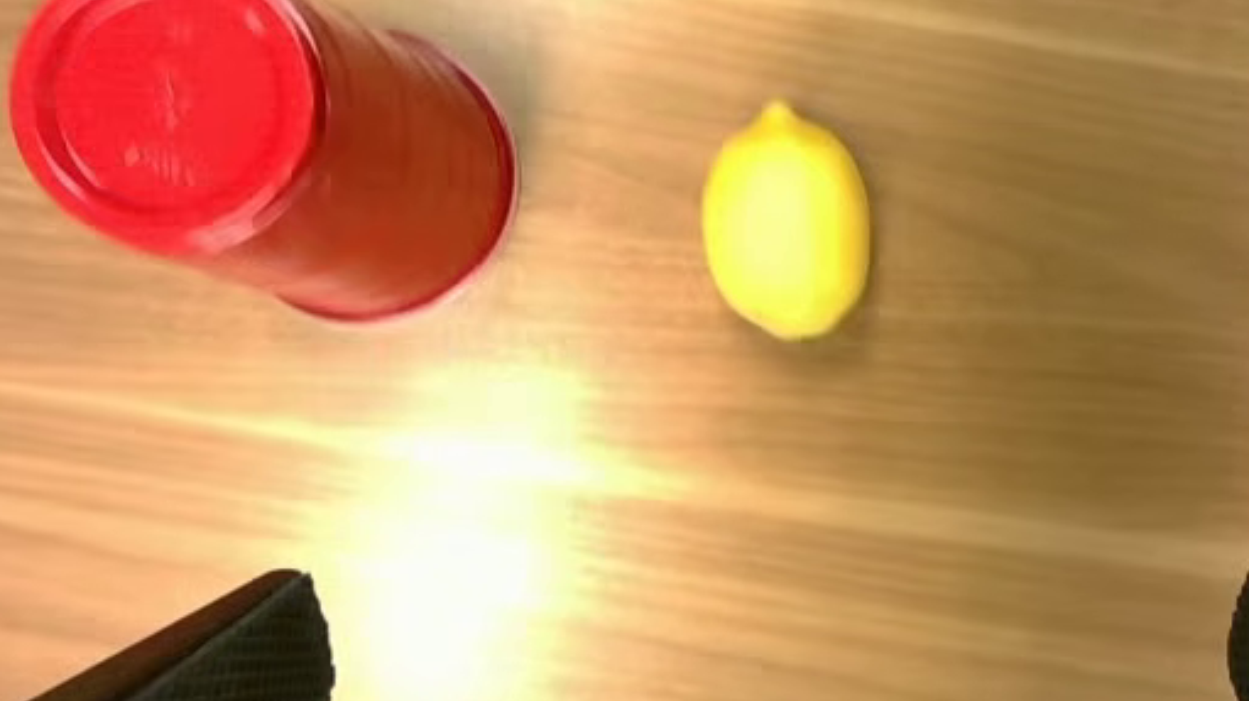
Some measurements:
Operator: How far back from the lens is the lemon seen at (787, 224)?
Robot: 10.5 in.
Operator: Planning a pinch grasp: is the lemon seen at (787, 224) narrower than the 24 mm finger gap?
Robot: No.
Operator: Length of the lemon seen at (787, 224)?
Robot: 2.7 in.
